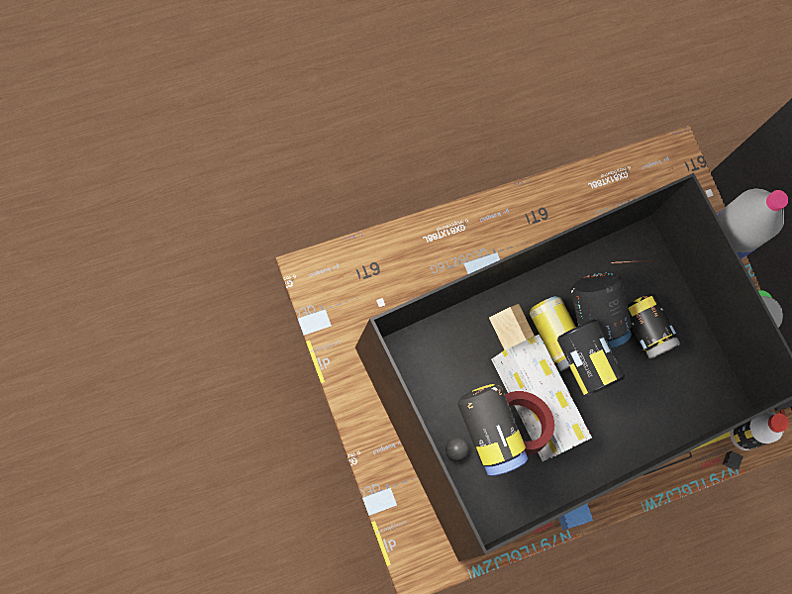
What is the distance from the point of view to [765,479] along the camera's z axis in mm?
3257

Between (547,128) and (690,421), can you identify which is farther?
(547,128)

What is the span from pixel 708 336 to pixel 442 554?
61.9 centimetres

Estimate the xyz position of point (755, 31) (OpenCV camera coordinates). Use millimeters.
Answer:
(986, -728, 3564)

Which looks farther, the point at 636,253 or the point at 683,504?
the point at 683,504

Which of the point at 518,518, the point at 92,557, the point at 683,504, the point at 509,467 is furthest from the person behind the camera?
the point at 683,504

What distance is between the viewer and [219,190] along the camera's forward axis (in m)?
3.247

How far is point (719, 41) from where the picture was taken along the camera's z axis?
354.1 centimetres

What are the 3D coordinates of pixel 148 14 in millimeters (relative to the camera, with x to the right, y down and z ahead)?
(-636, -724, 3335)

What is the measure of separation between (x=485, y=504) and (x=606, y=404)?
0.279 m

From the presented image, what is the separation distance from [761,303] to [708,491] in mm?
1225

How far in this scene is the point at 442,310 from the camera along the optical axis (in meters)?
2.261

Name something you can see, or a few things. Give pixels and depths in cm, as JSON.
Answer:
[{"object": "jar", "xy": [493, 430], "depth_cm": 201.1}]

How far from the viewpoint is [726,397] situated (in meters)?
2.296

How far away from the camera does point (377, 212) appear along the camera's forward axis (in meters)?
3.290

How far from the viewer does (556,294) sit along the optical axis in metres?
2.300

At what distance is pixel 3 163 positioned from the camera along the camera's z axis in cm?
318.9

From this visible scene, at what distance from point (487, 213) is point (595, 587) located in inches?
47.89
